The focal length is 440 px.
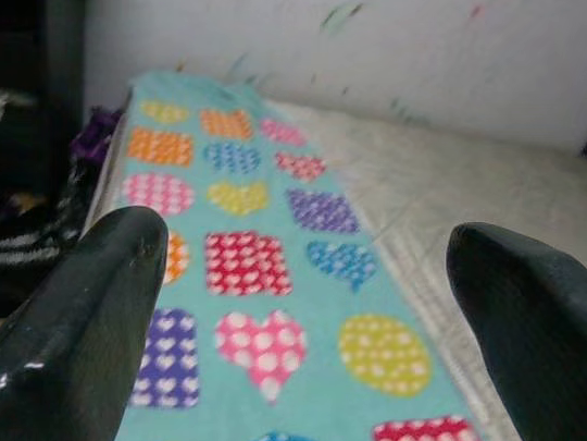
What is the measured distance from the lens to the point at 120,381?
74mm

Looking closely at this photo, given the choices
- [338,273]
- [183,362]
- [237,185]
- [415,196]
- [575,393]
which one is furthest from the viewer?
[415,196]

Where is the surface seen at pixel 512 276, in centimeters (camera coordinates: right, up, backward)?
(3.8, -1.0, -7.8)

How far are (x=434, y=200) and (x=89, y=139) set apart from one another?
87.4cm

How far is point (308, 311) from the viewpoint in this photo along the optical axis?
0.64 m

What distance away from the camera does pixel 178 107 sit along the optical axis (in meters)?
1.06

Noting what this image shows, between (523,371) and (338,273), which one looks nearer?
(523,371)

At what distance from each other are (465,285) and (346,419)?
1.545 ft

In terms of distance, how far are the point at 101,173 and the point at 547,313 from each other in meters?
0.91

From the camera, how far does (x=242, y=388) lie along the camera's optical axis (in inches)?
20.11

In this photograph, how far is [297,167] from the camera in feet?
3.28

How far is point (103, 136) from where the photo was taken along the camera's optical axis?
1136mm

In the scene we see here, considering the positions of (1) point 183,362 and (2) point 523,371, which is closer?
(2) point 523,371

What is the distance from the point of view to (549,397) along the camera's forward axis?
0.226 ft

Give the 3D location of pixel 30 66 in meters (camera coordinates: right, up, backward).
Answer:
(-0.534, 0.311, -0.864)

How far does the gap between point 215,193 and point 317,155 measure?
14.10 inches

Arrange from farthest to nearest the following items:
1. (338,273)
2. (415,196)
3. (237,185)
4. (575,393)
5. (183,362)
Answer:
(415,196), (237,185), (338,273), (183,362), (575,393)

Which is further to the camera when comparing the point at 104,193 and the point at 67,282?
the point at 104,193

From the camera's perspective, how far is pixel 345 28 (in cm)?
130.7

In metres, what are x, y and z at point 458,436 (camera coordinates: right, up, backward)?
(0.196, -0.257, -0.537)

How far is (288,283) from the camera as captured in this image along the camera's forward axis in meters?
0.68

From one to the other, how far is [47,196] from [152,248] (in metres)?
1.08

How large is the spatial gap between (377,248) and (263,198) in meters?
0.23
